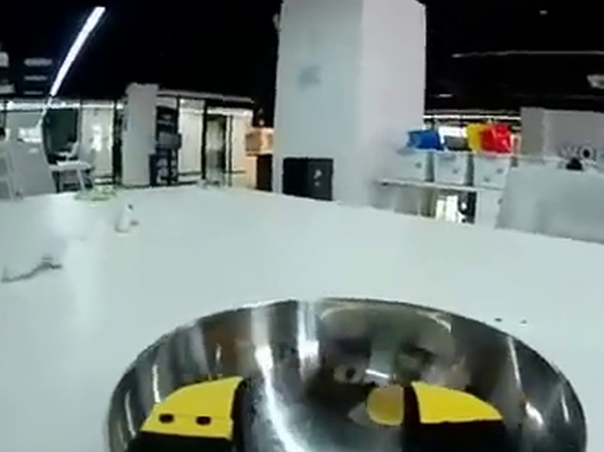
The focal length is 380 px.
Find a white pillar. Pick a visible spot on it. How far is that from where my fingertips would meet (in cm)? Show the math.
Where the fingertips would meet: at (355, 359), depth ≈ 12.8 cm
White pillar: at (353, 34), depth ≈ 284.6 cm
Forward = object depth - fingertip depth = 284.6 - 12.8 = 271.8 cm
Right of the fingertips ≈ 22.9 cm
Down from the fingertips ≈ -146.1 cm
Total distance = √(forward² + right² + down²) = √(271.8² + 22.9² + (-146.1)²) = 309.4 cm
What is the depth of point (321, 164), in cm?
291.6
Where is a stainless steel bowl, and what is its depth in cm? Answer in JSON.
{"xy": [314, 358], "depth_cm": 20.4}
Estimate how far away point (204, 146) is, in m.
5.961
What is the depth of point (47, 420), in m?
0.187
